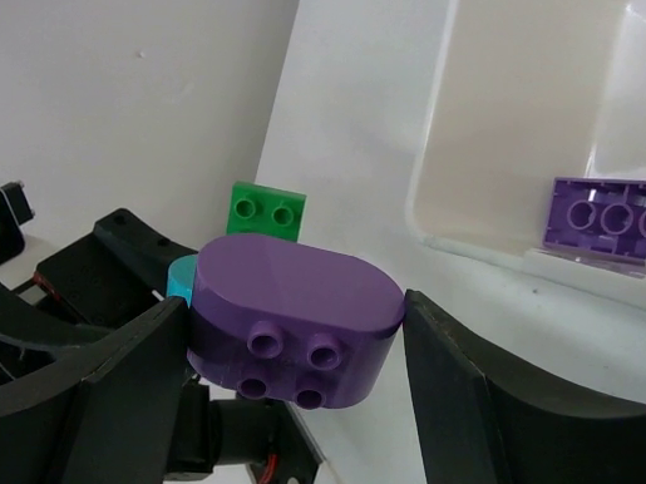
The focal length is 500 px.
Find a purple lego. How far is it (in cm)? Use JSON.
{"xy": [296, 322], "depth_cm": 12.7}
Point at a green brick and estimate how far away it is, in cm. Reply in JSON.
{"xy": [260, 210], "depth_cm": 21.0}
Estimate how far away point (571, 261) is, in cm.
13.8
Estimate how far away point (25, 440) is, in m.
0.063
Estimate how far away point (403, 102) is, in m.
0.384
